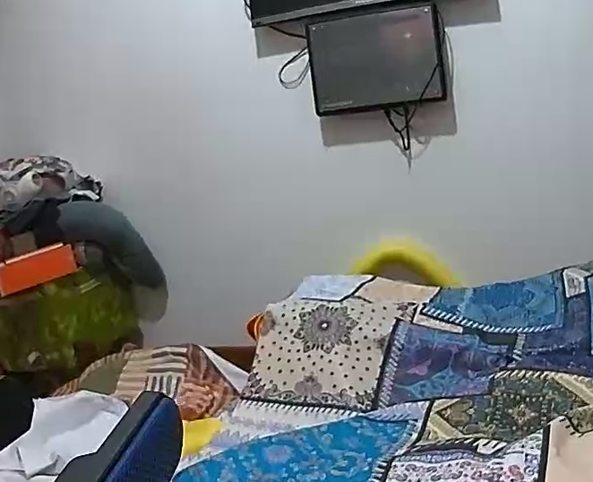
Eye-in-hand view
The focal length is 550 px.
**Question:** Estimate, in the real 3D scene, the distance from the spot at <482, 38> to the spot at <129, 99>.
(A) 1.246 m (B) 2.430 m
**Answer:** A

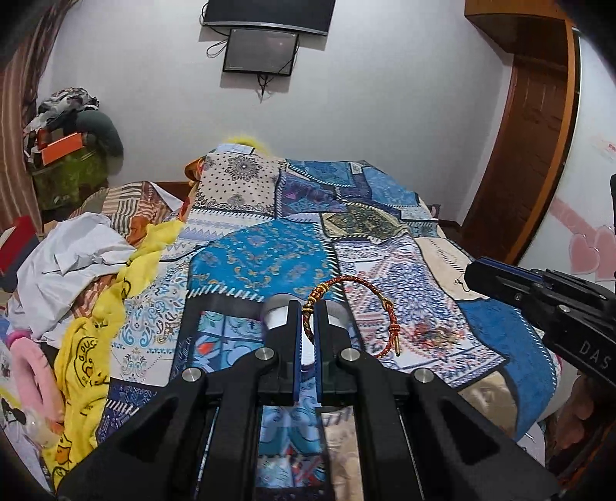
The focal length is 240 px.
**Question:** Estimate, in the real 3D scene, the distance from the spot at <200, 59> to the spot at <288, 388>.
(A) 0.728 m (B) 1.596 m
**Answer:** B

